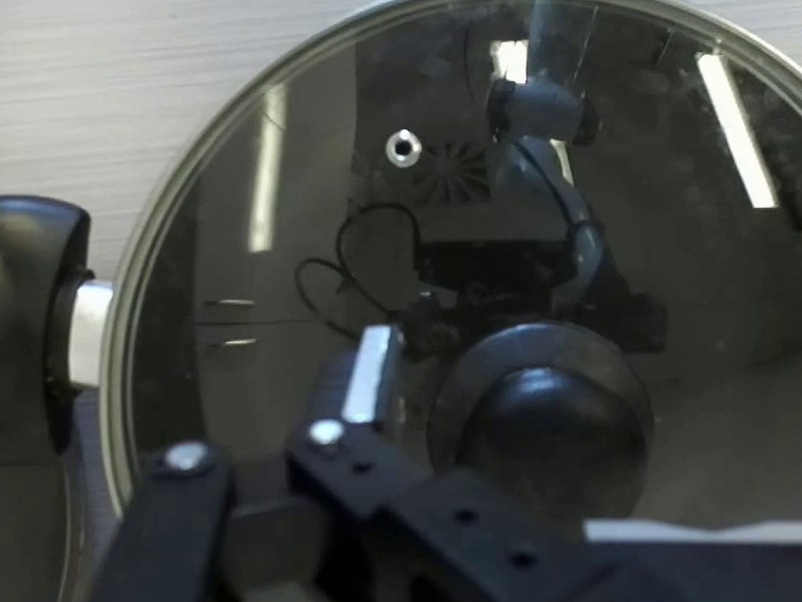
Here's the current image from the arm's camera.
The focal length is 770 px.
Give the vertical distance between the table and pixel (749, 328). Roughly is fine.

104 mm.

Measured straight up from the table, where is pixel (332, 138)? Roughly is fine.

116 mm.

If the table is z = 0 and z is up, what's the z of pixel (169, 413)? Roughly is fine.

106 mm.

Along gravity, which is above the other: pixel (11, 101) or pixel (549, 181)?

Pixel (549, 181).

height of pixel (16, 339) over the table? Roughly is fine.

105 mm.

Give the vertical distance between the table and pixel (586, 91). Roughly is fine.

114 mm.

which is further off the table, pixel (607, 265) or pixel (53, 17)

Pixel (607, 265).

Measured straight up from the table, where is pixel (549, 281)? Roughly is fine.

115 mm.

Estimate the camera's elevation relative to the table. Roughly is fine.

329 mm.

